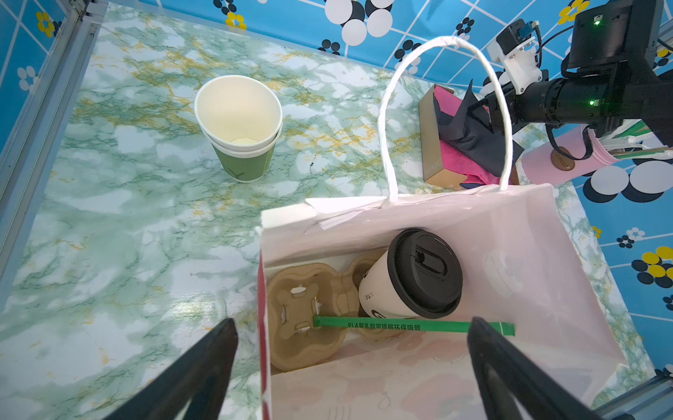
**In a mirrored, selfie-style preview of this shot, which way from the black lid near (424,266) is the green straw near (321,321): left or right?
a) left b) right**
b

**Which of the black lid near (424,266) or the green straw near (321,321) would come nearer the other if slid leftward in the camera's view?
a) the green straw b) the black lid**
b

